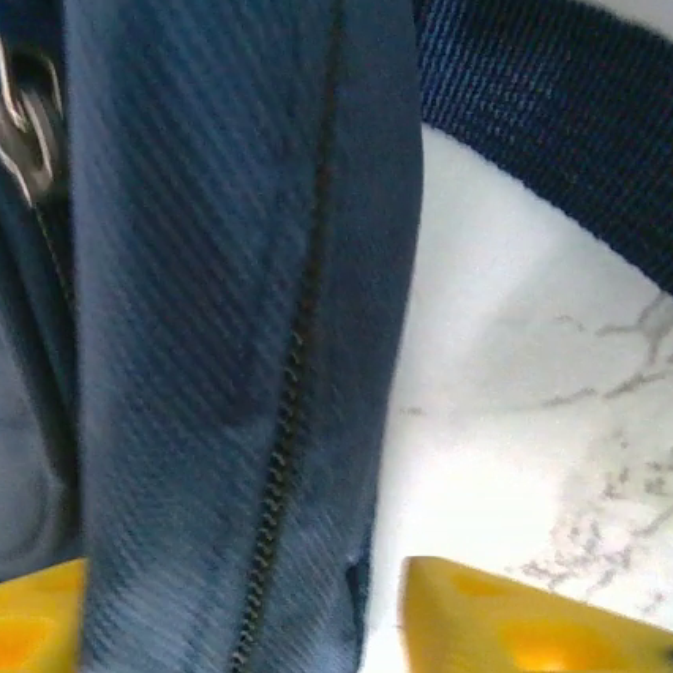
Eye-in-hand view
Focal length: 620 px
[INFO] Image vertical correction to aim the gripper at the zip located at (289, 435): Up
